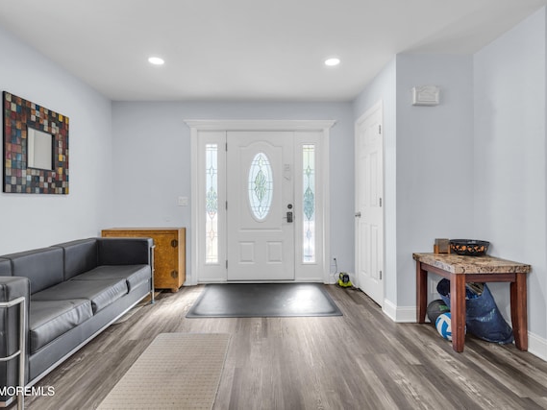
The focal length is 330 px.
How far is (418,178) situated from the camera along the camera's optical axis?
3114 mm

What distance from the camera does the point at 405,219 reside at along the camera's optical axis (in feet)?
10.2

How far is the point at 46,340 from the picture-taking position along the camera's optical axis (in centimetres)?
183

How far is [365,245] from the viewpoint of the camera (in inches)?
157

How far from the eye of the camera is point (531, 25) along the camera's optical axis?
2508 mm

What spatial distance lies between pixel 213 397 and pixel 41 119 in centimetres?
282

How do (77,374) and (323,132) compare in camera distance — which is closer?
(77,374)

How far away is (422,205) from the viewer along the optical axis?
311 centimetres

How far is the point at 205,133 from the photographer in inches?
176

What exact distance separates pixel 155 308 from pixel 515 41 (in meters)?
4.09

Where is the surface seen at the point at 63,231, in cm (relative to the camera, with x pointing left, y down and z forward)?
(217, 28, 331)

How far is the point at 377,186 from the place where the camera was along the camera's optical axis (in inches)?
141

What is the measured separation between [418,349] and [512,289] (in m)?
0.87

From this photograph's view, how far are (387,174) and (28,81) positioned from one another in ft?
11.2

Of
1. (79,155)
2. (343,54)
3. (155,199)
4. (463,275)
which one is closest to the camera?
(463,275)

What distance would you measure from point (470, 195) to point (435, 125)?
0.75 metres

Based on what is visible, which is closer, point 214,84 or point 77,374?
point 77,374

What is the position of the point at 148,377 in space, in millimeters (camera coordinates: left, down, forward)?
(791, 1094, 2039)

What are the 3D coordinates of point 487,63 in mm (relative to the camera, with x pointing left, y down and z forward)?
(-1928, -1272, 2974)

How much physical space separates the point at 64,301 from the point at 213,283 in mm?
2399

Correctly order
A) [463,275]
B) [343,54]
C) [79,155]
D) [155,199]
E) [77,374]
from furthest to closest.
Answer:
1. [155,199]
2. [79,155]
3. [343,54]
4. [463,275]
5. [77,374]

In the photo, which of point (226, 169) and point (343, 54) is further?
point (226, 169)

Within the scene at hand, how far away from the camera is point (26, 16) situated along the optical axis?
2386 mm
